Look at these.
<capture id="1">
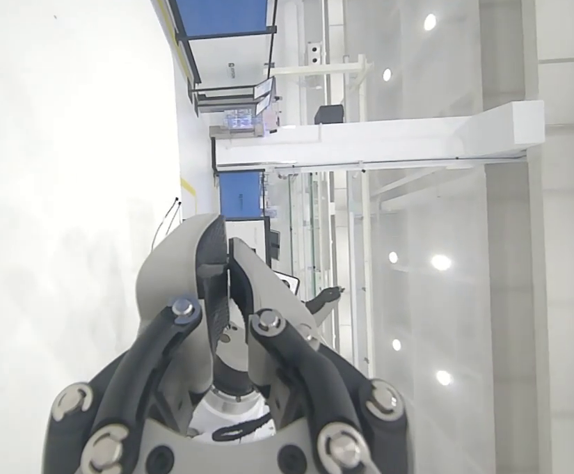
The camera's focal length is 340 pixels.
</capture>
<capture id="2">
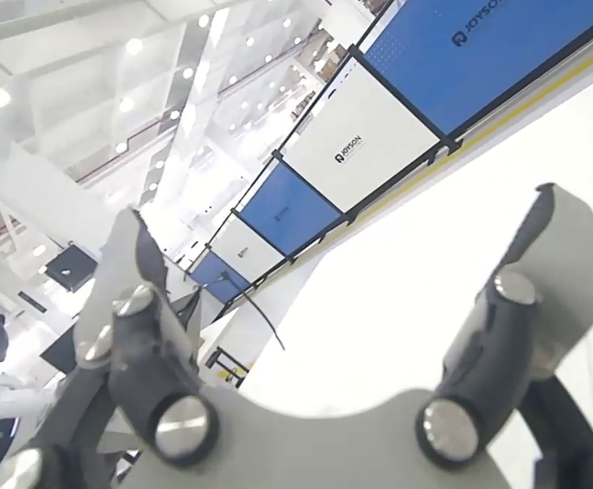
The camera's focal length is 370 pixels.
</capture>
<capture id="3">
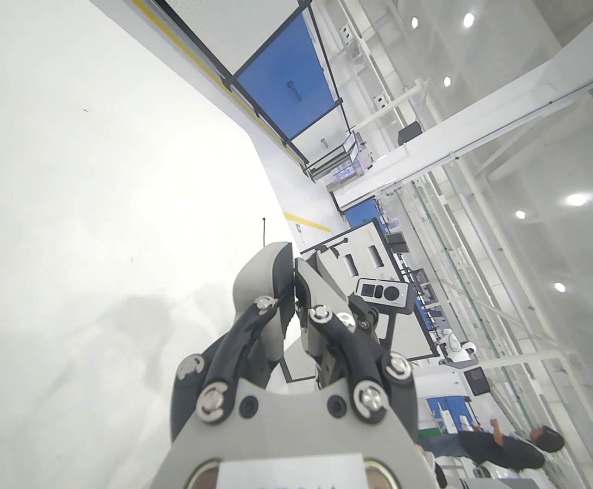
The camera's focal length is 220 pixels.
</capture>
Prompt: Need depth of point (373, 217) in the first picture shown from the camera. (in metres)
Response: approximately 4.82 metres

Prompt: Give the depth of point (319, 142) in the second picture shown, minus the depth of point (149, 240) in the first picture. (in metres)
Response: 2.69 metres

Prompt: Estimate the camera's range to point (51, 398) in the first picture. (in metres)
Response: approximately 0.20 metres

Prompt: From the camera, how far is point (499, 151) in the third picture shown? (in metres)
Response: approximately 2.89 metres

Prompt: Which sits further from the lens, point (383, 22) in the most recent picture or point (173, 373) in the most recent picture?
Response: point (383, 22) in the most recent picture

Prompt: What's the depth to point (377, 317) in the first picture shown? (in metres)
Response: approximately 4.68 metres

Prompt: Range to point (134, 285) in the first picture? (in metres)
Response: approximately 0.37 metres

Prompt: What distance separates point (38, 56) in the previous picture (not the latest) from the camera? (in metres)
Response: approximately 5.87 metres

